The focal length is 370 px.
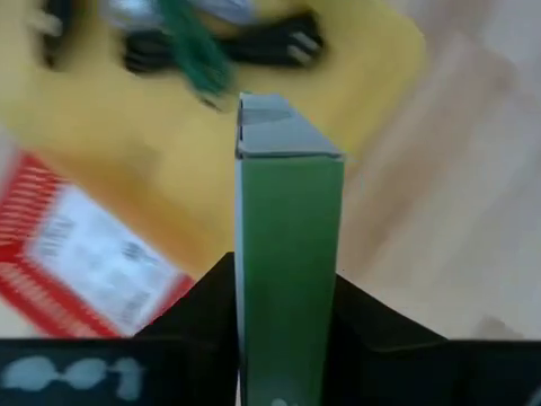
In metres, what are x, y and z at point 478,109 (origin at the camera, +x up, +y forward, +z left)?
(0.062, 0.256, -0.138)

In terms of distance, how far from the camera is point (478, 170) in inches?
10.34

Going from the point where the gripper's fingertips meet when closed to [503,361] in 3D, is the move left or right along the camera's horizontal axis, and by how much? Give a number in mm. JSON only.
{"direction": "right", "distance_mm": 23}

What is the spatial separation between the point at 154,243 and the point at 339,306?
0.714 ft

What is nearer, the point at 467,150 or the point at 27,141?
the point at 467,150

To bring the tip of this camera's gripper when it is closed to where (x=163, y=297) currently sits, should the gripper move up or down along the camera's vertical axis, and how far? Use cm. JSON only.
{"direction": "down", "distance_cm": 5.6}

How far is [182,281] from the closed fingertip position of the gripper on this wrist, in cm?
19.3

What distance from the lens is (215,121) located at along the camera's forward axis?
10.60 inches

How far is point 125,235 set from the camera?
11.10 inches

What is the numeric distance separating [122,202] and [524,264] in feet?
0.968

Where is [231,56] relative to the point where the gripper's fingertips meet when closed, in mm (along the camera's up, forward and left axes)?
(117, 132, 26)

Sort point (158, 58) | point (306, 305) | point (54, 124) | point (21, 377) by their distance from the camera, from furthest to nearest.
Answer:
1. point (54, 124)
2. point (158, 58)
3. point (306, 305)
4. point (21, 377)

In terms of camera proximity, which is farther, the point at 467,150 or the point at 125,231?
the point at 125,231

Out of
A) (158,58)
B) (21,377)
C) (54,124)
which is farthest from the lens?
(54,124)

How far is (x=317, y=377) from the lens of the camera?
7.1cm

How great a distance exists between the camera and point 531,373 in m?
0.039

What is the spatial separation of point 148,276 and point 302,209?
0.257m

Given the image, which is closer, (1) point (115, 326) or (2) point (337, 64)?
(2) point (337, 64)

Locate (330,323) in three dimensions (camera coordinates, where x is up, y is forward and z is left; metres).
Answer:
(-0.023, 0.069, -0.011)

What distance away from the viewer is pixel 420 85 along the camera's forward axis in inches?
10.08

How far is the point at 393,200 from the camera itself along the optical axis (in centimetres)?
27.1

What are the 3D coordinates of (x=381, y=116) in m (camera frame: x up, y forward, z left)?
(0.060, 0.262, -0.076)

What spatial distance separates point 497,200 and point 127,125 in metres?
0.273

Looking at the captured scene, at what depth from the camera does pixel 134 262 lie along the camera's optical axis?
28.5 cm

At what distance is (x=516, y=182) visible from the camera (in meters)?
0.262

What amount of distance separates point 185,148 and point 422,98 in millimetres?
171

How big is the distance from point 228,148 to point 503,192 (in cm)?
19.4
